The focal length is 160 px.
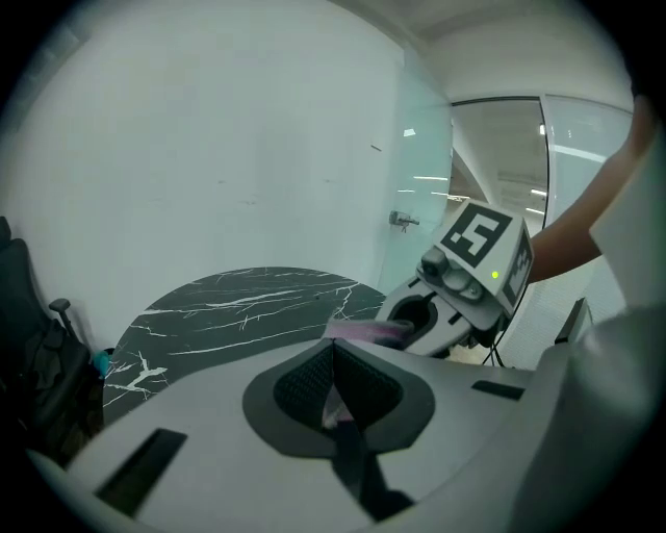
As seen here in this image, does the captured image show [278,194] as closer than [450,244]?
No

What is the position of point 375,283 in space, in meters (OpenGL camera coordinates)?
(0.314, -0.145, -1.141)

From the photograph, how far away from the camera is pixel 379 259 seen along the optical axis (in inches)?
42.94

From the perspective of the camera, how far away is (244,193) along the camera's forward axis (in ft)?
1.872

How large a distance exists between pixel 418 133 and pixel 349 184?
787 millimetres

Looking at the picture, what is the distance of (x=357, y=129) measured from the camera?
2.329ft

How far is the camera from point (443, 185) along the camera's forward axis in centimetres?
119.9

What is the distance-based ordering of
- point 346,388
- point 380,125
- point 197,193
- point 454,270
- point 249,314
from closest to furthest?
point 346,388 < point 454,270 < point 249,314 < point 197,193 < point 380,125

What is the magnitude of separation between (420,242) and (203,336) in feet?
4.829

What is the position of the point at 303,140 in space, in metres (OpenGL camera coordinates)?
(-0.137, 0.578, -0.611)

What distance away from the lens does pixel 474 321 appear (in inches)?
3.85

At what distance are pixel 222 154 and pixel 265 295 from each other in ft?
1.913

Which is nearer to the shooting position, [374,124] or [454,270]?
[454,270]

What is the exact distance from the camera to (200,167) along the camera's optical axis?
0.444 meters

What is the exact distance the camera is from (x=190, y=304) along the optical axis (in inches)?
13.76

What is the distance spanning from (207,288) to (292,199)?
1.682 feet

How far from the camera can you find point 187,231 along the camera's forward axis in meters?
0.492

